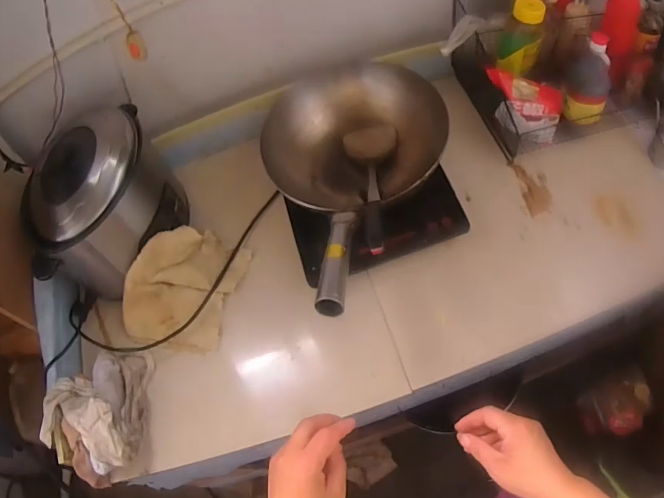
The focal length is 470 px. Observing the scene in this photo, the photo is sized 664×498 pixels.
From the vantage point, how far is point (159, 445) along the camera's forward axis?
70.9 centimetres

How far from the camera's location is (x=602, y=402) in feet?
2.973

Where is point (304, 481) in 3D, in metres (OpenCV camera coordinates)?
(-0.033, 0.200, 0.378)

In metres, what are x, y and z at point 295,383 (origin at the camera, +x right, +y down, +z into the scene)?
(-0.063, 0.206, 0.717)

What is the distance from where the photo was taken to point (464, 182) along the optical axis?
0.813 m

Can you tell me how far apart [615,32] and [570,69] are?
0.137 m

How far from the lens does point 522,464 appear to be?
35.5cm

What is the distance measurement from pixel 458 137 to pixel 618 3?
1.373 ft

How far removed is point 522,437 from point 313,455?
7.30 inches

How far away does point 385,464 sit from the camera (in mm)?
1208

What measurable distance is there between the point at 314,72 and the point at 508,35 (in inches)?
13.72

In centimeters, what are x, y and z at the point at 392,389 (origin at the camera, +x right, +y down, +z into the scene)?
(8.5, 21.0, 68.1)

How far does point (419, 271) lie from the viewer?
0.755 m

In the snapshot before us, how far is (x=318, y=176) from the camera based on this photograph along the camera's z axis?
83.1 cm

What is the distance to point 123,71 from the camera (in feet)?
2.841

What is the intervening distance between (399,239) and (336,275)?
0.188 m

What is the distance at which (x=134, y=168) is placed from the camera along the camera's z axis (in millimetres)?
708

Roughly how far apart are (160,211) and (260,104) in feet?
0.952
